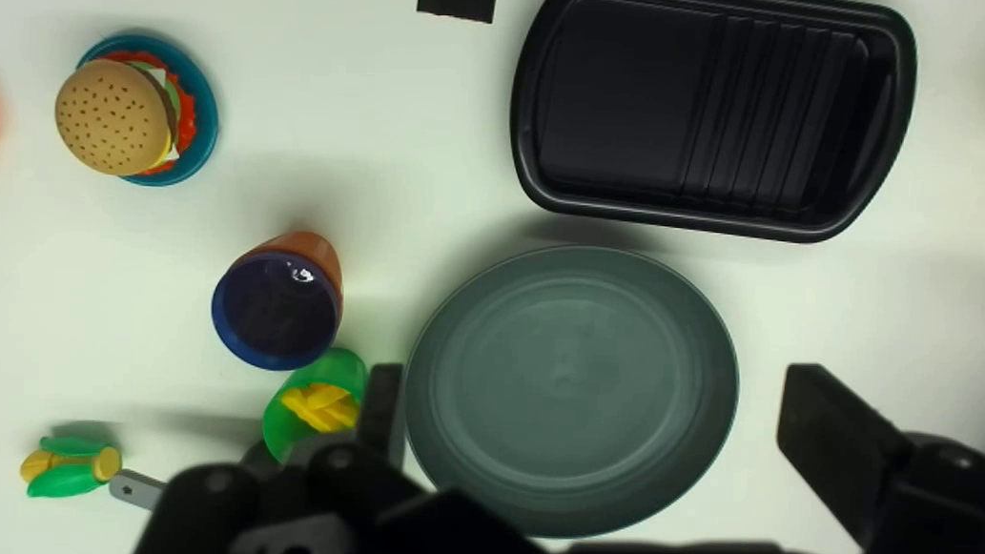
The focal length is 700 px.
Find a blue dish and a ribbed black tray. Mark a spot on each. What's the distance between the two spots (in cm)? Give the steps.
Blue dish: pixel (139, 44), depth ≈ 45.0 cm
Ribbed black tray: pixel (711, 106), depth ≈ 47.1 cm
Difference in the image plane ≈ 37.7 cm
Depth difference = 47.1 - 45.0 = 2.1 cm
Distance = sqrt(difference in the image plane^2 + depth difference^2) = sqrt(37.7^2 + 2.1^2) = 37.8 cm
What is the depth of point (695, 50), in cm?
45.7
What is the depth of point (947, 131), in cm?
48.1
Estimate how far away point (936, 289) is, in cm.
52.4
